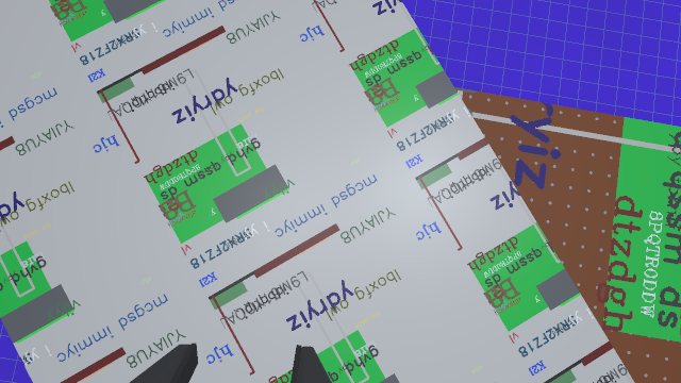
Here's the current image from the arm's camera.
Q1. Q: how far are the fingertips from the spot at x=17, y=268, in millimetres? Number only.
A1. 131

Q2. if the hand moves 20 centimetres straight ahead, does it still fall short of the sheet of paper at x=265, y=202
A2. No.

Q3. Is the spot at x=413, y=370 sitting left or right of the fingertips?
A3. right

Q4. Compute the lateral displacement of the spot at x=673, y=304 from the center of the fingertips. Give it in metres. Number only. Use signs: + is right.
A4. +0.162

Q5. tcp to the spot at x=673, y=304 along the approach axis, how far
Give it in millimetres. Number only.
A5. 74

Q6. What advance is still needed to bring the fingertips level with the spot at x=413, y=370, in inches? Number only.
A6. 2.4

